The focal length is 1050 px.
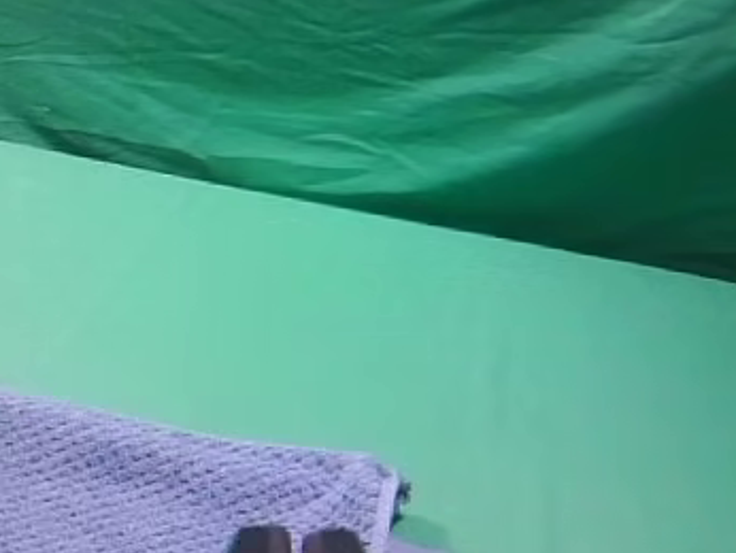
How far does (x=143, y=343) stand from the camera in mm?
663

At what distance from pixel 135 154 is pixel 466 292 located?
329 mm

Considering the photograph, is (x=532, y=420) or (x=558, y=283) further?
(x=558, y=283)

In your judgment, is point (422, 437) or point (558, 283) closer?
point (422, 437)

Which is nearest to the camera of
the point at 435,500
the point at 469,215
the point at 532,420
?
the point at 435,500

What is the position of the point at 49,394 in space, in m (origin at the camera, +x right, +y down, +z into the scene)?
(-0.191, 0.071, 0.619)

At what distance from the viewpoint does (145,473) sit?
53.4cm

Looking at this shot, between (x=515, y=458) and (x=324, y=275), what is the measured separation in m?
0.207

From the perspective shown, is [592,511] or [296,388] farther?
[296,388]

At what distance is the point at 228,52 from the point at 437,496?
1.345 feet

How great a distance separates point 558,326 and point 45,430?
1.104 feet

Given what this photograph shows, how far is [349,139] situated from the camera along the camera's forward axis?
819 millimetres

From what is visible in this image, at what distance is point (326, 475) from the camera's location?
537mm

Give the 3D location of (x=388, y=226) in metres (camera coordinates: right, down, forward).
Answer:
(0.015, -0.038, 0.793)

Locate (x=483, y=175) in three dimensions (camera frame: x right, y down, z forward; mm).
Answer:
(85, -75, 788)

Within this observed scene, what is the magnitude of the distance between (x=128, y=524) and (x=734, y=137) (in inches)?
18.71

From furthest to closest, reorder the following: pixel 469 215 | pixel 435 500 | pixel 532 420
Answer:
pixel 469 215
pixel 532 420
pixel 435 500

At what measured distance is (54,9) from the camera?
33.00 inches

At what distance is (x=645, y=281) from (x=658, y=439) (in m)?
0.160

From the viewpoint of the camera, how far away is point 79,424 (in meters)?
0.552

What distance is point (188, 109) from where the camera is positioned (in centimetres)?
85.0

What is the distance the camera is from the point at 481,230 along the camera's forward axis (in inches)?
31.92

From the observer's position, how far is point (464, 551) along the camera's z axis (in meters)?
0.538
